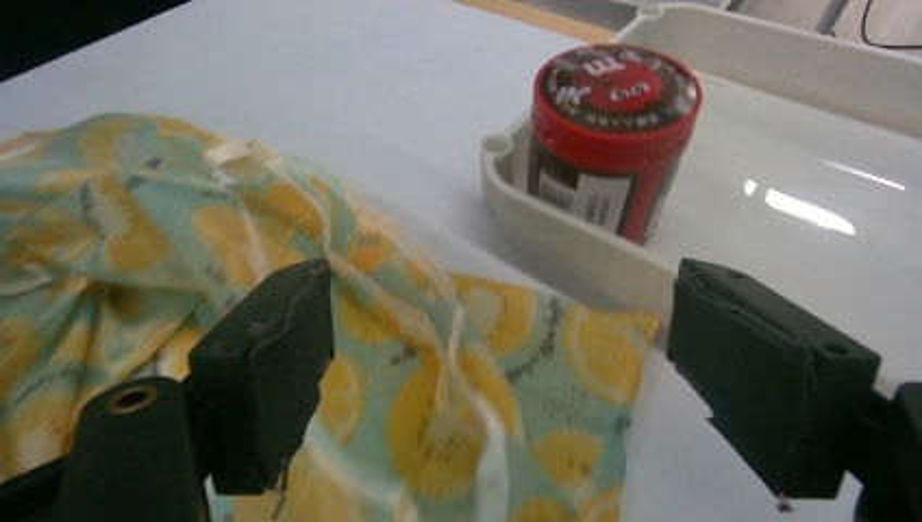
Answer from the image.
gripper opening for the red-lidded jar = 60 mm
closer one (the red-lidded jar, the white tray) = The red-lidded jar
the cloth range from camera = 152 mm
